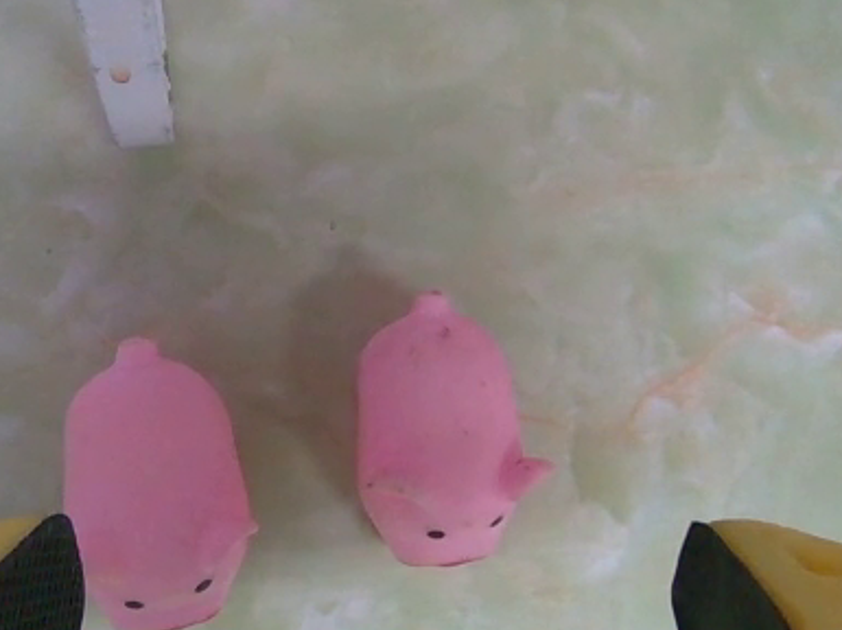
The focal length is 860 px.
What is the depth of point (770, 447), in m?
0.187
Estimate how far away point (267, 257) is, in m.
0.179
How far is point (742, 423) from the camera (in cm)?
18.7
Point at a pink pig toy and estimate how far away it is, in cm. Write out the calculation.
Location: (156, 488)
Opposite edges: (119, 349), (186, 625)
Apparent size = √((186 − 119)² + (625 − 349)²) = 284 px
Actual size ≈ 4.8 cm
Distance = focal length × actual size / apparent size = 860 × 4.8 / 284 = 14.5 cm
